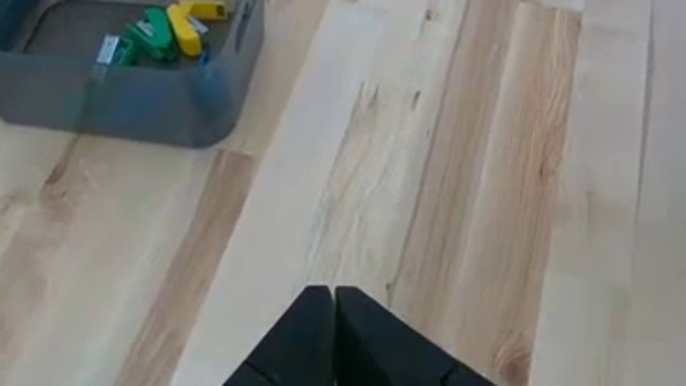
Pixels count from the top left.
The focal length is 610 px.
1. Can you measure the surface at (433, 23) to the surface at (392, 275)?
197 mm
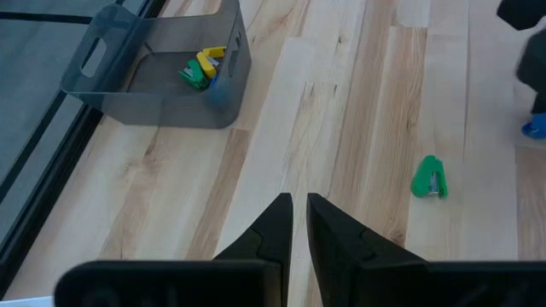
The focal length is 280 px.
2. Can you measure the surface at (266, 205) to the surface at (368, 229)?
220 mm
